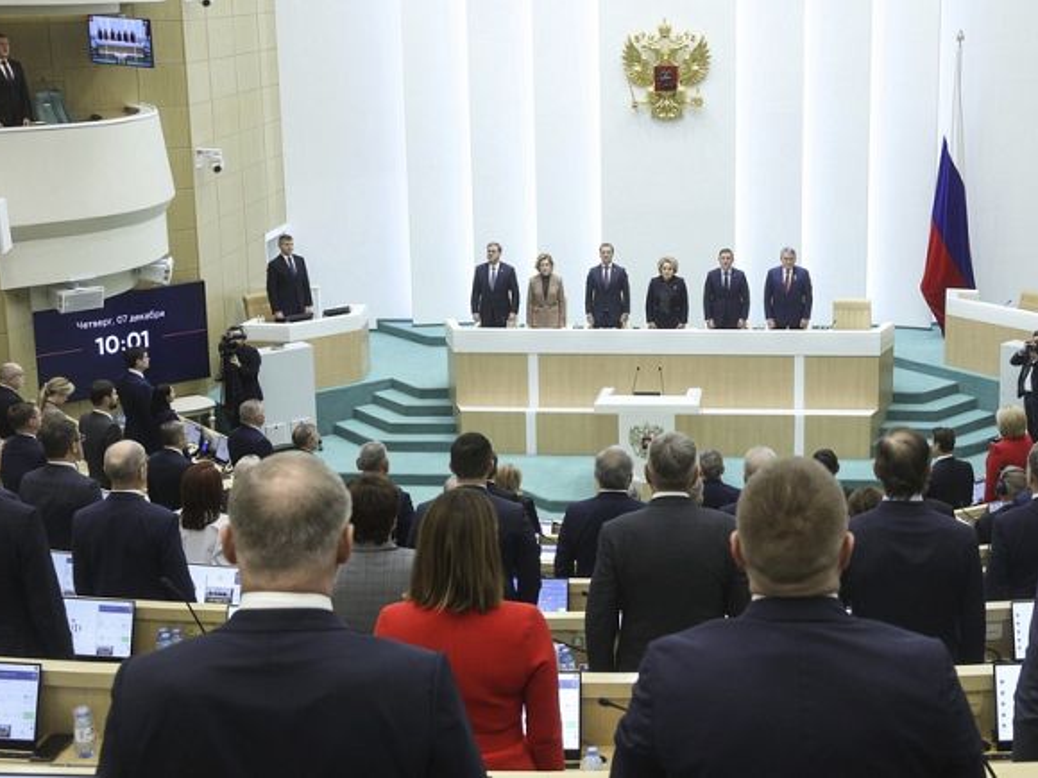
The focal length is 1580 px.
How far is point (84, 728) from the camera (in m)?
5.324
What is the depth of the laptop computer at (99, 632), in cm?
608.6
